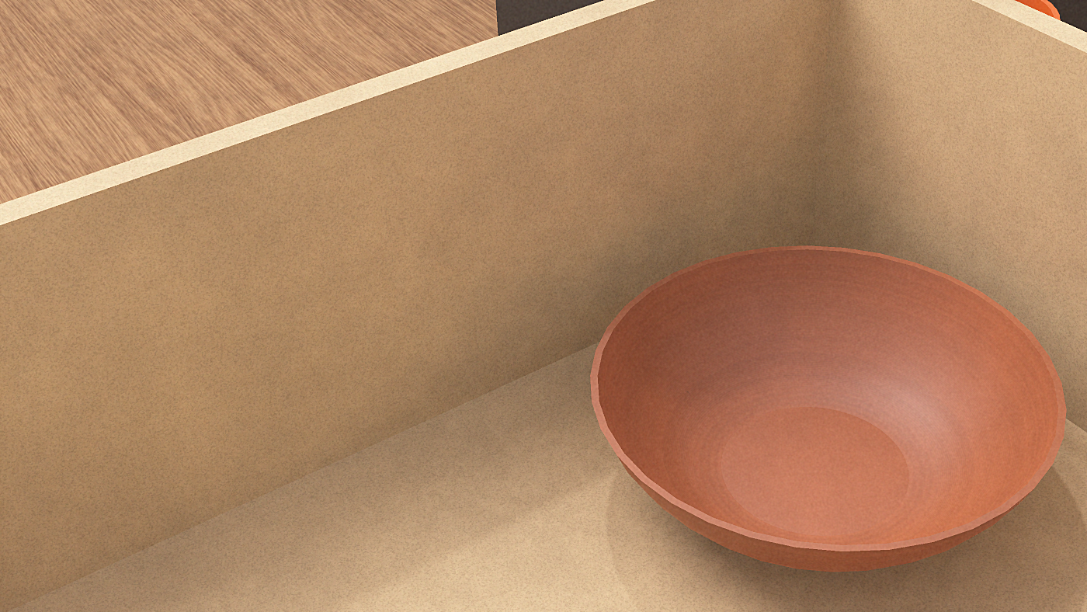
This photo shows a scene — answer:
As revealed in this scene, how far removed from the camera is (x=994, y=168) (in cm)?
62.0

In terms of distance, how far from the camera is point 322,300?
588 millimetres

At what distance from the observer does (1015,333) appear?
1.994ft

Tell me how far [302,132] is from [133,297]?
0.286 ft

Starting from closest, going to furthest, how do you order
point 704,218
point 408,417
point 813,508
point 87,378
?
point 87,378
point 813,508
point 408,417
point 704,218

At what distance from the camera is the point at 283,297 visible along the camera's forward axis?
577 millimetres

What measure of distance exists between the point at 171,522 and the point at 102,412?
0.226 feet

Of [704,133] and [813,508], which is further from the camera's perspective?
[704,133]

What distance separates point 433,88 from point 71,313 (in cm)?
16.0

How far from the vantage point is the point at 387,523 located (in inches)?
23.88

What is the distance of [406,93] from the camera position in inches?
22.08

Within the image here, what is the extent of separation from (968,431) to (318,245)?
280 millimetres

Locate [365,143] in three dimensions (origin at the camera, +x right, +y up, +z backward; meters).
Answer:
(-0.069, 0.063, -0.562)

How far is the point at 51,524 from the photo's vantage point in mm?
568

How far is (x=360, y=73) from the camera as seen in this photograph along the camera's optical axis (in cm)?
256.7

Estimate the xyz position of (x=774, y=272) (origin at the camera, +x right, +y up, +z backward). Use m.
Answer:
(0.105, 0.015, -0.660)

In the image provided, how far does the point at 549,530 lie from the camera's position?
0.599 meters

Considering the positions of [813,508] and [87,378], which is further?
[813,508]

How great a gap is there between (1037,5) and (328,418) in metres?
0.422

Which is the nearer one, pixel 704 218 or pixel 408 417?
pixel 408 417

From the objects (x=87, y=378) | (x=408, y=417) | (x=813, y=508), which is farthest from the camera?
(x=408, y=417)

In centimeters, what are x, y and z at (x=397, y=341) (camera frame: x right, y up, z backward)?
(-6.2, -1.5, -62.2)

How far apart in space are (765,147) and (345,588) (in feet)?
0.939
